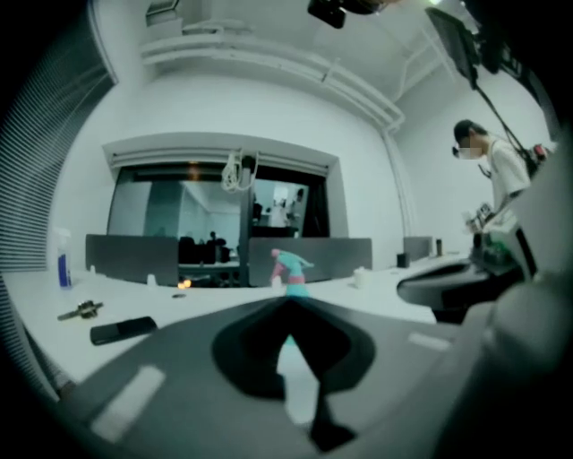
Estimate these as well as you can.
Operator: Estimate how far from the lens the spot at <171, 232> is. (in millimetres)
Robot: I'd estimate 1160 mm.
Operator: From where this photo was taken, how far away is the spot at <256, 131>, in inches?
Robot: Looks like 34.6 in.
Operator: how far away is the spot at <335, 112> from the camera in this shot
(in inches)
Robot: That's 50.5 in.
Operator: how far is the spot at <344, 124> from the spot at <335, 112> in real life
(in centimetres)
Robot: I'd say 19.8 cm.
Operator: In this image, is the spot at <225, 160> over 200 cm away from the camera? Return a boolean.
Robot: false
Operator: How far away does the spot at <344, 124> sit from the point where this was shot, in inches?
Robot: About 50.6 in.
